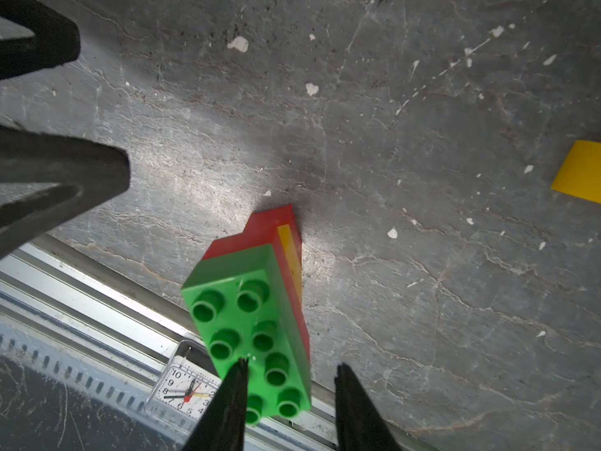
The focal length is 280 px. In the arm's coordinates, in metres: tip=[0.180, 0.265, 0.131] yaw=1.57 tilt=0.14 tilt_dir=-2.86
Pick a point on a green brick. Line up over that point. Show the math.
Green brick: at (252, 326)
Where the gripper would land: (298, 345)
Offset right in the picture ≈ -0.017 m
Offset up in the picture ≈ 0.010 m
Picture right, in the arm's axes = (cos(yaw), sin(yaw)) = (cos(1.57), sin(1.57)) = (0.001, 1.000)
Picture up, in the arm's axes = (-sin(yaw), cos(yaw)) = (-1.000, 0.001)
Move = offset right × picture right + offset up × picture up = -0.017 × (0.001, 1.000) + 0.010 × (-1.000, 0.001) = (-0.010, -0.017) m
New position = tip + move = (0.180, 0.265) + (-0.010, -0.017) = (0.170, 0.248) m
Distance to move = √((-0.010)² + (-0.017)²) = 0.01972 m
Lined up already (within 0.02 m)? 0.01972 < 0.02, so yes
